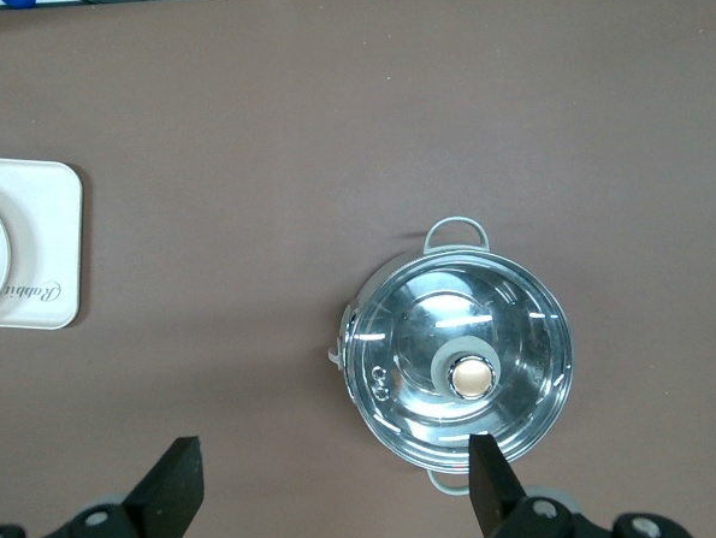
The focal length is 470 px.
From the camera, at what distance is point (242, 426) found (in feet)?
2.058

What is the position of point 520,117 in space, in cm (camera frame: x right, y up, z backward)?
(21.3, 19.8, -60.5)

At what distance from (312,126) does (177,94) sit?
0.180m

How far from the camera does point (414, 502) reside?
629mm

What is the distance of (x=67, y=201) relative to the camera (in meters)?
0.612

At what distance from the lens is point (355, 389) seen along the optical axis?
0.494 meters

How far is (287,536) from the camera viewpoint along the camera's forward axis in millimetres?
633

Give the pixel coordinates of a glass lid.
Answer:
(461, 367)

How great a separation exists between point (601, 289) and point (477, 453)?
56.0cm

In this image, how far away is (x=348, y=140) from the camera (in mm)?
609

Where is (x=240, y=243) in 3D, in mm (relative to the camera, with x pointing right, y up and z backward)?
(-155, 33, -617)

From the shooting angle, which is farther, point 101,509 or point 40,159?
point 40,159

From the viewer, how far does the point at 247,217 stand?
0.615m

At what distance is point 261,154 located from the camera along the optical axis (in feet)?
2.007

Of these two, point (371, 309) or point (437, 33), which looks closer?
point (371, 309)

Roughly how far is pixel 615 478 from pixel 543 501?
0.649 metres

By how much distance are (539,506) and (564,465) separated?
0.611 m
